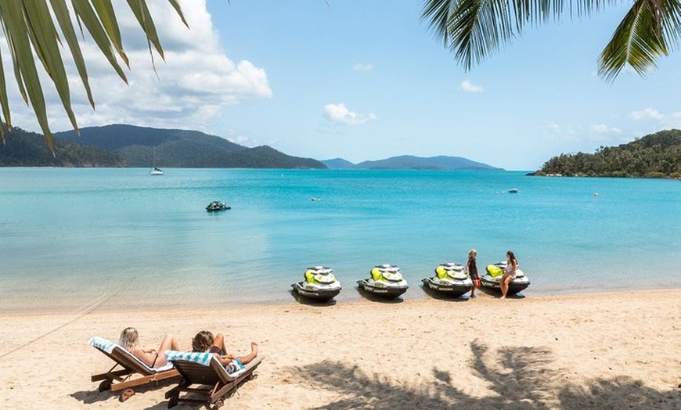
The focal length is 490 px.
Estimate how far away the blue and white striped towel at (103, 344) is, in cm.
620.7
